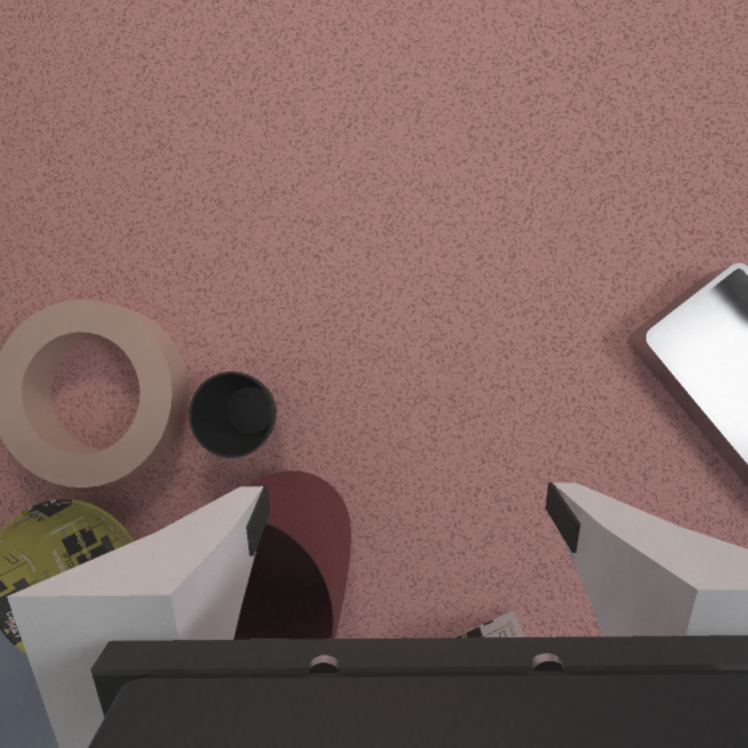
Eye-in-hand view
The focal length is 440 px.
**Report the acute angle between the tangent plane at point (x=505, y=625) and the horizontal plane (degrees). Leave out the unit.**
90

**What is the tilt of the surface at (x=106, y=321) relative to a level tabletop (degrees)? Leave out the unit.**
0

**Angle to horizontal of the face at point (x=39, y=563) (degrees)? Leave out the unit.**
0

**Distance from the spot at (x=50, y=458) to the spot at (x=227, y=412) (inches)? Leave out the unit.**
4.3

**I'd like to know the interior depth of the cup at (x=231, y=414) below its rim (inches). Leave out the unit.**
1.3

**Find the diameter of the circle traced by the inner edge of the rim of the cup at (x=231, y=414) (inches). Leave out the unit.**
1.9

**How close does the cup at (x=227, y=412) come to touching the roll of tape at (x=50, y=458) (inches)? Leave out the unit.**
0.7

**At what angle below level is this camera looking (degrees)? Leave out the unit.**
87

